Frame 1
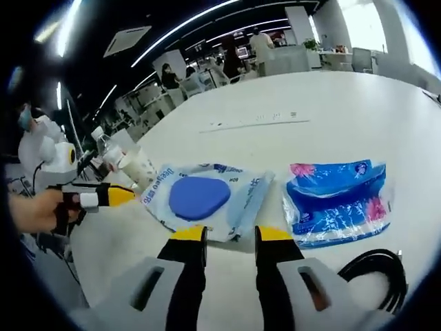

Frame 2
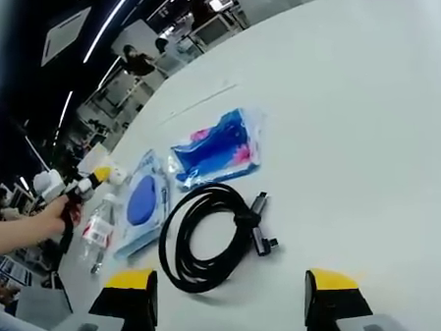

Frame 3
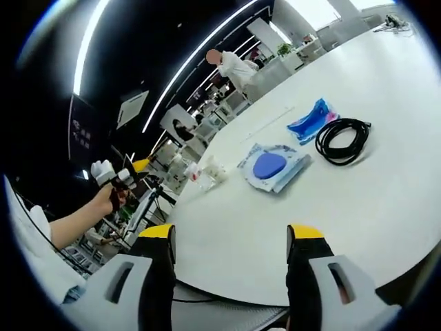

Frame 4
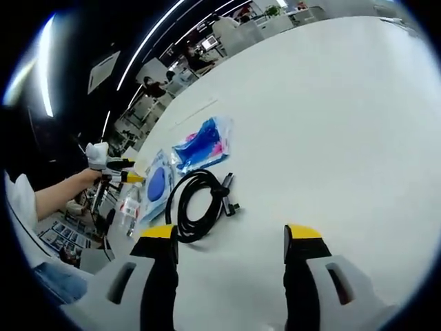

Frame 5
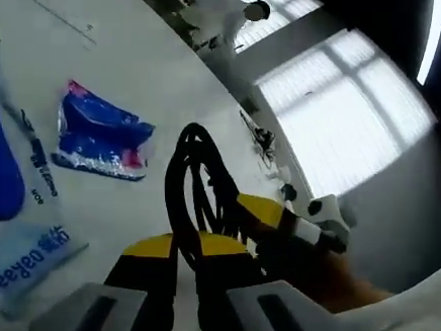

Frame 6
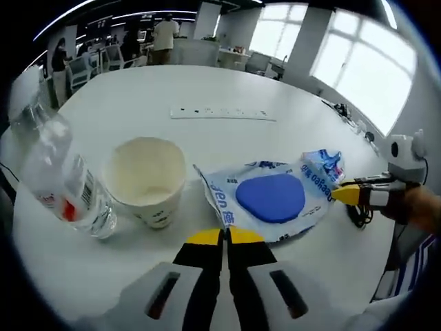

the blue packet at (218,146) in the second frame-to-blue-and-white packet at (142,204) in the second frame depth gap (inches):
2
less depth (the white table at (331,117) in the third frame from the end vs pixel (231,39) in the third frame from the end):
white table at (331,117) in the third frame from the end
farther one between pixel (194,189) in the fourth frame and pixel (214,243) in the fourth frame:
pixel (194,189) in the fourth frame
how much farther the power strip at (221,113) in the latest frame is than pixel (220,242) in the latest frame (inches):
10
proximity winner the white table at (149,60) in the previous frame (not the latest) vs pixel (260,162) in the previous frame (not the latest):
white table at (149,60) in the previous frame (not the latest)
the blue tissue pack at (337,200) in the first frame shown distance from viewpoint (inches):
5
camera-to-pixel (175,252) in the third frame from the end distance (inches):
3
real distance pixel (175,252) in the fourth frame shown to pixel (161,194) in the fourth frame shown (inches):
10
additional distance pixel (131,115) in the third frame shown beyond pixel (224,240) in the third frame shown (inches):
115
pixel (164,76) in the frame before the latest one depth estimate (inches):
19
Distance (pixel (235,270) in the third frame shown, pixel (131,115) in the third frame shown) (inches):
167
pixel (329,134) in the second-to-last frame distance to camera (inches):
83
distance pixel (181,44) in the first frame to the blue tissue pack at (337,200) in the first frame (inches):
234
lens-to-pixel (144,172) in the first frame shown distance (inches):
10
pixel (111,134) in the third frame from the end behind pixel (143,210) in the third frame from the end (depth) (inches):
148
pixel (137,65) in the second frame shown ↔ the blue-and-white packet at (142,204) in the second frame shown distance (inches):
148
